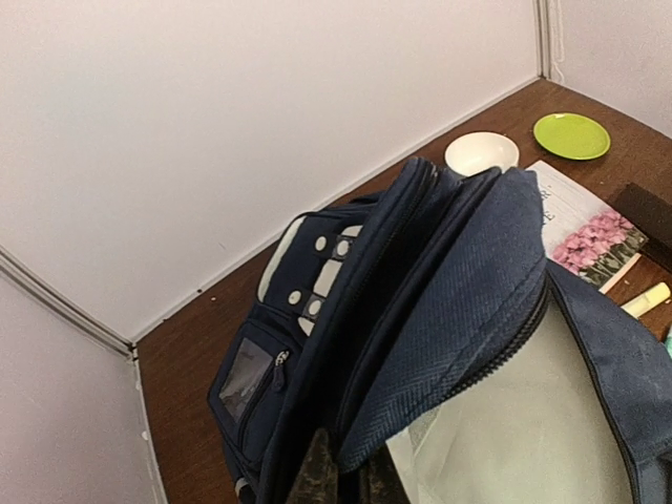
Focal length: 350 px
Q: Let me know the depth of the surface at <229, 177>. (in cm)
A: 55.8
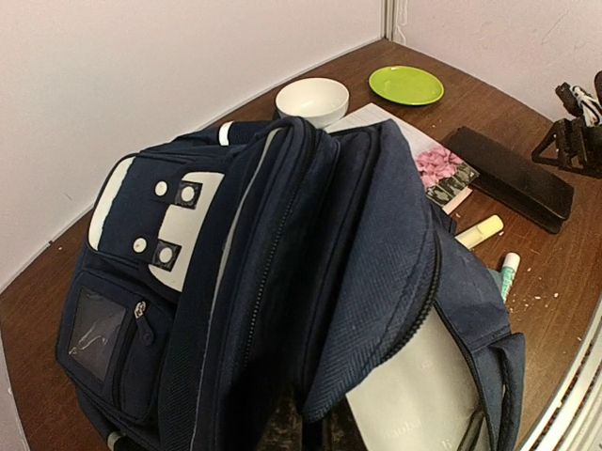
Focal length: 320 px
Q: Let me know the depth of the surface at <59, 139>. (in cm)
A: 40.4
